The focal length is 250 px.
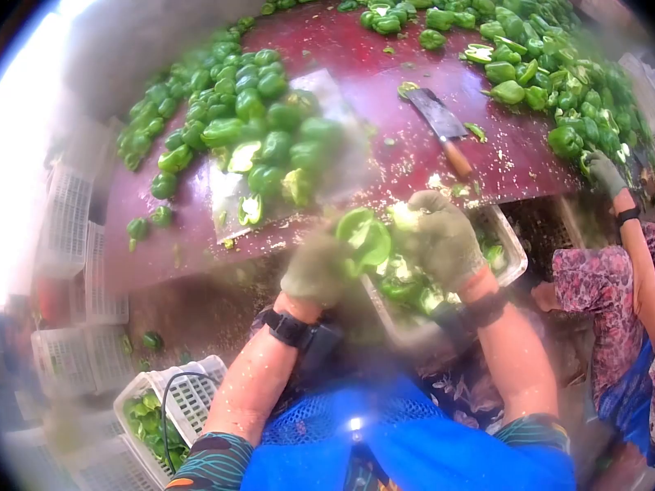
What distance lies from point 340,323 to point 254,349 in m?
0.184

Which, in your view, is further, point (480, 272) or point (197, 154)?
point (197, 154)

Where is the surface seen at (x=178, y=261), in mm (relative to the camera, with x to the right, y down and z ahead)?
(-399, 37, 591)

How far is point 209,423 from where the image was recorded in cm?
22.6

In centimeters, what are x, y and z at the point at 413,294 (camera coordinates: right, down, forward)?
(17.3, 9.7, 47.9)

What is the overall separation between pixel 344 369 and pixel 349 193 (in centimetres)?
34.4

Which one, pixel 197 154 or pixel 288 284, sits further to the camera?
pixel 197 154

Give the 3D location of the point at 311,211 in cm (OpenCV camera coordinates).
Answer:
(-3.4, -7.2, 53.0)

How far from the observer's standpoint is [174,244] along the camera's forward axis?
1.979 ft

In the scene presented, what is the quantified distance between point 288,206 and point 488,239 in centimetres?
48.0

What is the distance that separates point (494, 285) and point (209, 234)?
0.594 m

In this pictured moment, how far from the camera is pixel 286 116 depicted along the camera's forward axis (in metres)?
0.523

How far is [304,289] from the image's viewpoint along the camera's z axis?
29.8 centimetres

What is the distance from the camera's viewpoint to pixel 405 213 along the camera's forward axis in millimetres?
299

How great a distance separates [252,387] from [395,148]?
520mm

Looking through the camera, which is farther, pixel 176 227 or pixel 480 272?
pixel 176 227

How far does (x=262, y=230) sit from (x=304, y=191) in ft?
0.418

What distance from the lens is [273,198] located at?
1.788 ft

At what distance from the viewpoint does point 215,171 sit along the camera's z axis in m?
0.611

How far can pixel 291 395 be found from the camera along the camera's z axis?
12.89 inches

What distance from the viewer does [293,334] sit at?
0.295m
